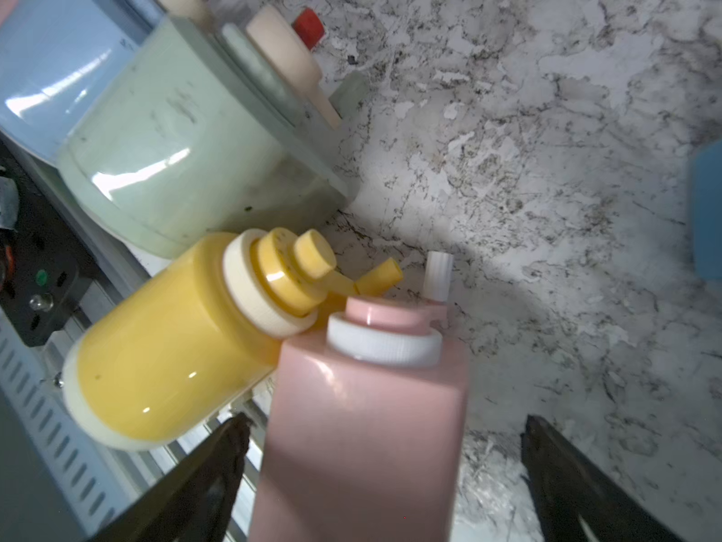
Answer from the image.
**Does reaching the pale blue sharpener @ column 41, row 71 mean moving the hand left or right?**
Left.

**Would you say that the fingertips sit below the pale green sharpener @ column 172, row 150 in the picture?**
Yes.

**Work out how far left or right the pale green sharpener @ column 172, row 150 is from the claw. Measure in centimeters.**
6.1 cm left.

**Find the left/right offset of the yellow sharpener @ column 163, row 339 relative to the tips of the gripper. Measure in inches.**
2.4 in left.

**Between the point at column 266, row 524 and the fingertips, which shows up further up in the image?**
The fingertips.

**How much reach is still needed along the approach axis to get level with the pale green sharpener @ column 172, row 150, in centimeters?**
2.8 cm.

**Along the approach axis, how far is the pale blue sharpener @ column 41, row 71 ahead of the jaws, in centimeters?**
5.5 cm.

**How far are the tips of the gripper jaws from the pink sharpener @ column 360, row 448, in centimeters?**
2.1 cm.

